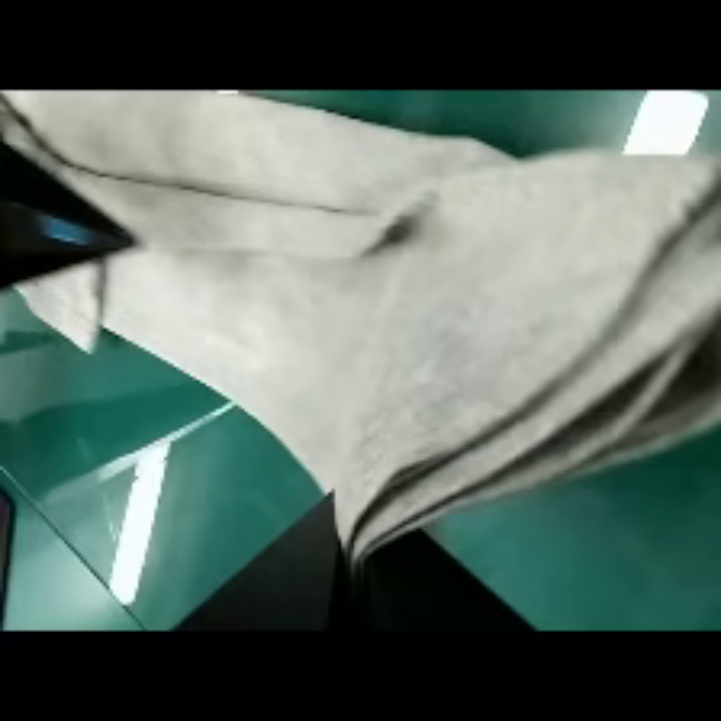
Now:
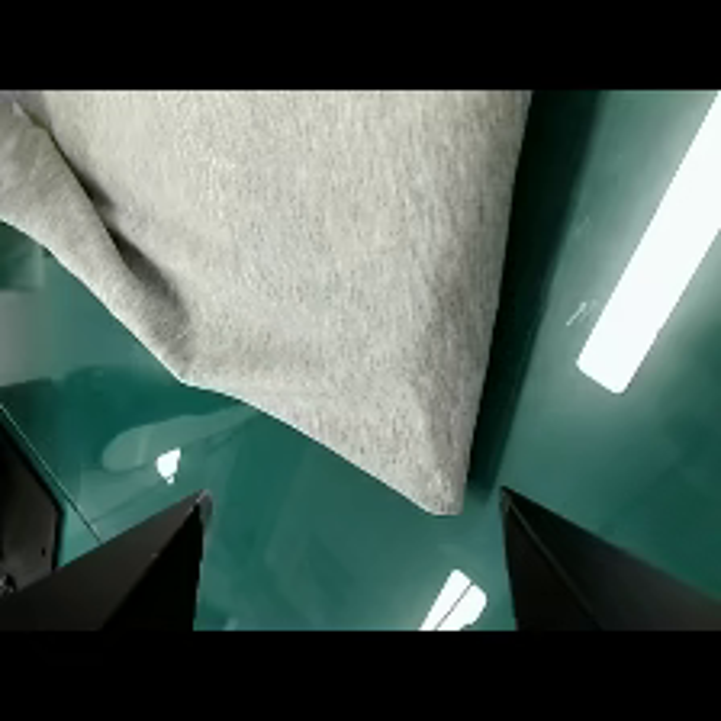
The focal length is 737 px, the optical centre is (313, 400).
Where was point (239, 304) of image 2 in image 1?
[125, 280]
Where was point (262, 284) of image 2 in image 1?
[136, 262]
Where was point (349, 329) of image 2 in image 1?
[178, 273]
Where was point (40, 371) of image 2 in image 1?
out of view
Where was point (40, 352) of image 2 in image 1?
out of view
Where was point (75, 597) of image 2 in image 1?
on the gripper
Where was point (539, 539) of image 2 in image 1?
on the gripper
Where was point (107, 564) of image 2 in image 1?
on the gripper
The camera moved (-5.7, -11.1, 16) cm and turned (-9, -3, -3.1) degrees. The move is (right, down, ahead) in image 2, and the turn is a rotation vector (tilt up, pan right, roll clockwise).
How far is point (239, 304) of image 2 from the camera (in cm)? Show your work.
Match in image 1: (125, 280)
Lens distortion: small
Without the rotation = (125, 280) rotated by (9, 3, 3.1) degrees = (169, 150)
Parallax in y = 150 − 304 = -154 px
Pixels from centre = 150 − 400 = -250 px
Depth = (focal length × move down − pixels from centre × move ahead) ÷ parallax = (737 × (-11.1) − (-250) × 16) ÷ (-154) = (-8180.7 − (-4000)) ÷ (-154) = -4180.7 ÷ (-154) = 27.1 cm
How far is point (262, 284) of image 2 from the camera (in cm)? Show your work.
Match in image 1: (136, 262)
Lens distortion: small
Without the rotation = (136, 262) rotated by (9, 3, 3.1) degrees = (181, 131)
Parallax in y = 131 − 284 = -153 px
Pixels from centre = 131 − 400 = -269 px
Depth = (focal length × move down − pixels from centre × move ahead) ÷ parallax = (737 × (-11.1) − (-269) × 16) ÷ (-153) = (-8180.7 − (-4304)) ÷ (-153) = -3876.7 ÷ (-153) = 25.3 cm
